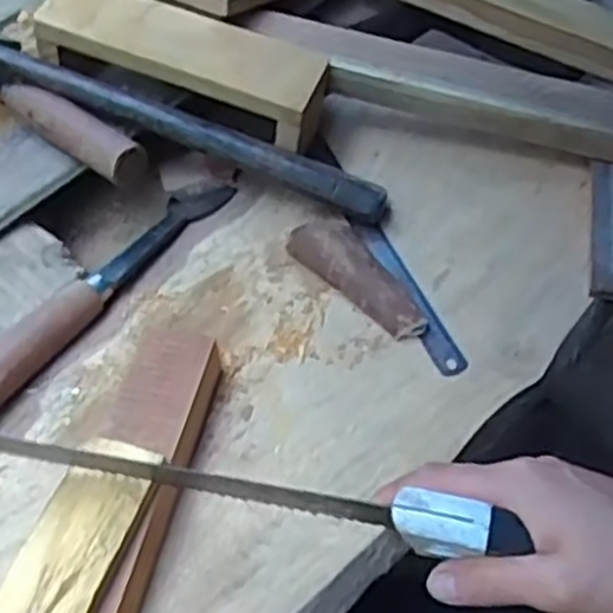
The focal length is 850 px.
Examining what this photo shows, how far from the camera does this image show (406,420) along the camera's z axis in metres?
0.512

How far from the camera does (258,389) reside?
53.3cm

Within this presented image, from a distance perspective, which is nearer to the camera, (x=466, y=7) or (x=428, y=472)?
(x=428, y=472)

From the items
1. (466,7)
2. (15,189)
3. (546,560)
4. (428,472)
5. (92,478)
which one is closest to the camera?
(546,560)

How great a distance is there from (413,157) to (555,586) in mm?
382

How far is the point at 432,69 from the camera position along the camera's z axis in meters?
0.614

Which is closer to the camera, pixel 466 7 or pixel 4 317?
pixel 4 317

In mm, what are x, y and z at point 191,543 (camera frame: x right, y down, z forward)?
(-64, 131, 474)

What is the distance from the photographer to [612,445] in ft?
3.837

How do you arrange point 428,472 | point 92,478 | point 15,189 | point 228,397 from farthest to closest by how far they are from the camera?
1. point 15,189
2. point 228,397
3. point 92,478
4. point 428,472

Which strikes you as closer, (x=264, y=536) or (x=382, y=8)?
(x=264, y=536)

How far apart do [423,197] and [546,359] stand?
0.158 metres

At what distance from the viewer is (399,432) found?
19.95 inches

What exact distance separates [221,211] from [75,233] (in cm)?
12.0

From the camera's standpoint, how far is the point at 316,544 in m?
0.469

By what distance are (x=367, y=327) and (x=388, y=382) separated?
0.142 ft

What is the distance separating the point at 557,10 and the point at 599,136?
0.125m

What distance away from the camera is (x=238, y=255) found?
1.972 feet

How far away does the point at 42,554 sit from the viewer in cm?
41.9

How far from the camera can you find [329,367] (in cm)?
53.8

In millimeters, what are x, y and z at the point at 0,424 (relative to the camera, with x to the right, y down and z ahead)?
(-190, 73, 533)

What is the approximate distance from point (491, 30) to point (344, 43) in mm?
132

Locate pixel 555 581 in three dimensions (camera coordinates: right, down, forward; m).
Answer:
(0.100, 0.110, 0.346)
